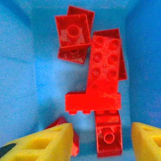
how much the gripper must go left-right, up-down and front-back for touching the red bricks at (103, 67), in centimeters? right by 0.2, up by 2.4, forward by 6.4
